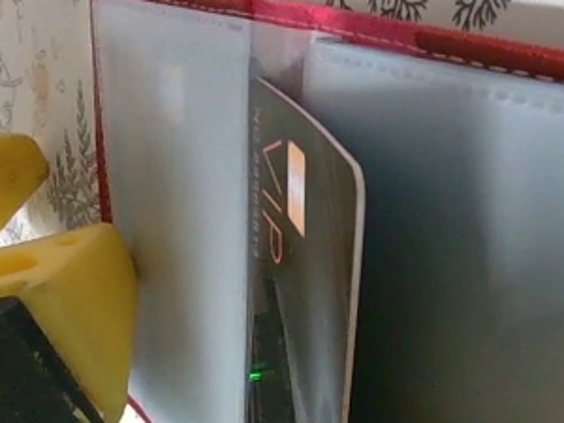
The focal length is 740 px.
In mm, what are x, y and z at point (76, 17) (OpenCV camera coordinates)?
(-56, -53, 200)

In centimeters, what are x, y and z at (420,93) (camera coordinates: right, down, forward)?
(1.7, -1.5, 8.9)

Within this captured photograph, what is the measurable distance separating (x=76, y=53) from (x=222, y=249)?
0.305 feet

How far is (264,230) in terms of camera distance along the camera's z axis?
126 millimetres

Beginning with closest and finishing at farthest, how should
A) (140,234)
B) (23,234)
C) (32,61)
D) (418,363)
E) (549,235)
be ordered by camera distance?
1. (549,235)
2. (418,363)
3. (140,234)
4. (32,61)
5. (23,234)

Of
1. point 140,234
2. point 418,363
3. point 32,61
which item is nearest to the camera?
point 418,363

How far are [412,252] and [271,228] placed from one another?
33 mm

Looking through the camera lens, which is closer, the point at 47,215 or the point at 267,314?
the point at 267,314

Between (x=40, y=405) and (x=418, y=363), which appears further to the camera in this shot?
(x=40, y=405)

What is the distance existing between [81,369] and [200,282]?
2.8 cm

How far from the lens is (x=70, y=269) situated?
0.455 feet

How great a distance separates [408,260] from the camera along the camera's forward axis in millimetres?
95

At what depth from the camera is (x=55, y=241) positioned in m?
0.151

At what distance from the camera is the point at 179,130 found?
14.7 cm

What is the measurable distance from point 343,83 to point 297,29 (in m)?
0.014

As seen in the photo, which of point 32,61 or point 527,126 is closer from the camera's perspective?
point 527,126

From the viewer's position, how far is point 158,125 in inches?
6.05

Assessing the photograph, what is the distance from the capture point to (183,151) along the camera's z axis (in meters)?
0.147

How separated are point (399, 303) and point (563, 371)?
25 millimetres

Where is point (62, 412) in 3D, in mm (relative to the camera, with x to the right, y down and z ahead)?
(-38, 35, 131)

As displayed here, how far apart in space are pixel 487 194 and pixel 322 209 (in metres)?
0.025

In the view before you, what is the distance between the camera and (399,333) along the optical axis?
100 mm

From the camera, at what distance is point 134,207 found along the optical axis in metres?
0.171
